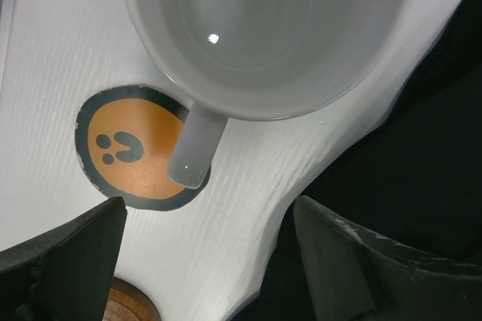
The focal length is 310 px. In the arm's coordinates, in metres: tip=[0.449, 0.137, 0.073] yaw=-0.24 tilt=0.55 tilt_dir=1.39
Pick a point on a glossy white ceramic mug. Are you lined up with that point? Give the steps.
Glossy white ceramic mug: pixel (264, 51)
Spot straight below the gripper: (213, 162)
Offset right in the image ≈ 0.029 m
Offset up in the image ≈ 0.069 m
Image right, in the arm's axes = (cos(yaw), sin(yaw)) = (cos(-0.24), sin(-0.24)) = (0.971, -0.238)
Image up, in the arm's axes = (-sin(yaw), cos(yaw)) = (0.238, 0.971)
Move = offset right × image right + offset up × image up = 0.029 × (0.971, -0.238) + 0.069 × (0.238, 0.971) = (0.045, 0.060) m
Target = tip + move = (0.449, 0.137) + (0.045, 0.060) = (0.494, 0.197) m
Length of the move = √(0.045² + 0.060²) = 0.075 m
Lined up (within 0.02 m)? 0.075 ≥ 0.02, so no
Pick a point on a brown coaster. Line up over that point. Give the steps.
Brown coaster: pixel (131, 317)
Spot straight below the gripper: (213, 162)
Offset right in the image ≈ -0.065 m
Offset up in the image ≈ -0.129 m
Image right, in the arm's axes = (cos(yaw), sin(yaw)) = (cos(-0.24), sin(-0.24)) = (0.971, -0.238)
Image up, in the arm's axes = (-sin(yaw), cos(yaw)) = (0.238, 0.971)
Move = offset right × image right + offset up × image up = -0.065 × (0.971, -0.238) + (-0.129) × (0.238, 0.971) = (-0.094, -0.110) m
Target = tip + move = (0.449, 0.137) + (-0.094, -0.110) = (0.355, 0.027) m
Length of the move = √((-0.094)² + (-0.110)²) = 0.145 m
Lined up before the move (within 0.02 m)? 0.145 ≥ 0.02, so no
